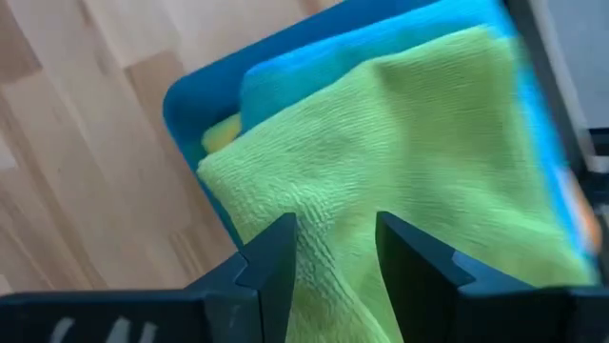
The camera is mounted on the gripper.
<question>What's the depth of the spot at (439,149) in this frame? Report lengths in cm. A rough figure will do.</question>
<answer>14</answer>
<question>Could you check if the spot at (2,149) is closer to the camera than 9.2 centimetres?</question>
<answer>No</answer>
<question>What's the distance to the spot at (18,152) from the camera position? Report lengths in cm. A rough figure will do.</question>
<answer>21</answer>
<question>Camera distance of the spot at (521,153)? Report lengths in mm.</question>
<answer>145</answer>
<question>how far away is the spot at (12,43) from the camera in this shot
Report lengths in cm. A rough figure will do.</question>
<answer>20</answer>
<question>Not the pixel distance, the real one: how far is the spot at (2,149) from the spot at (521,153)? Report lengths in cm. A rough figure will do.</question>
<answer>31</answer>
